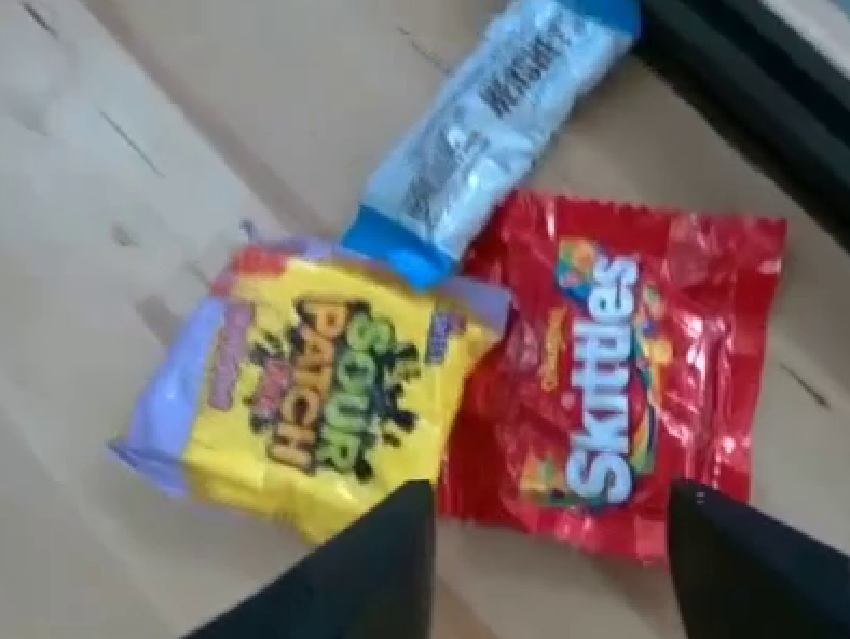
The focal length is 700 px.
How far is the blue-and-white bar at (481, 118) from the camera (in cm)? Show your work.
Actual size ≈ 2.8 cm
Edge pixels: (442, 86), (536, 162)
Size in pixels = √((536 - 442)² + (162 - 86)²) = 121 px
Depth = focal length × actual size / size in pixels = 700 × 2.8 / 121 = 16.2 cm
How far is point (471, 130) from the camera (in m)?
0.165
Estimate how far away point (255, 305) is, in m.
0.157
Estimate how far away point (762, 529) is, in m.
0.085
